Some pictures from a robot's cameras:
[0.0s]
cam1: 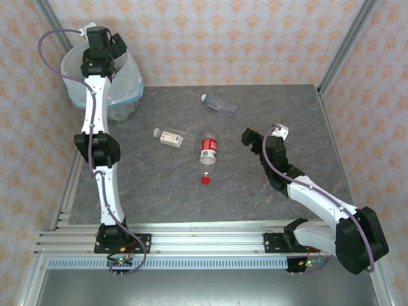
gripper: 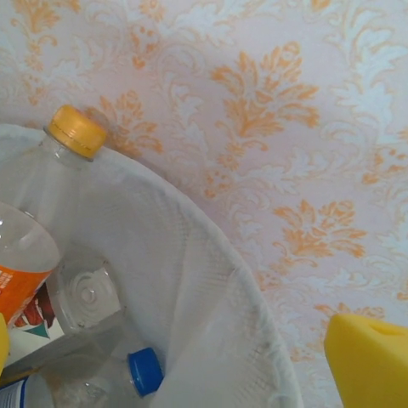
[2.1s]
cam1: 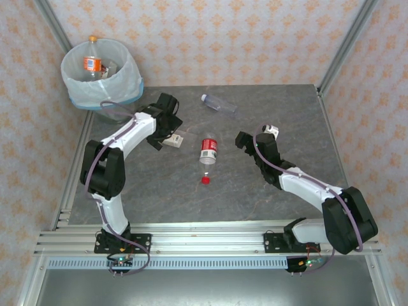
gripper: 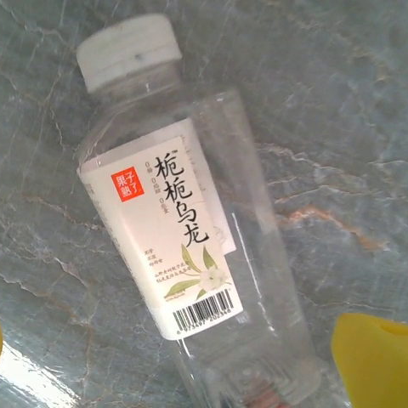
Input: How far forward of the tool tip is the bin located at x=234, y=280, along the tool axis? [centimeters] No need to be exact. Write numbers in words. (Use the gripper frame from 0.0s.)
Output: Seven centimetres
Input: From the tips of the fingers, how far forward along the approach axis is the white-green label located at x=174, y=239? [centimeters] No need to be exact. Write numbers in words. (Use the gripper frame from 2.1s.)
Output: Four centimetres
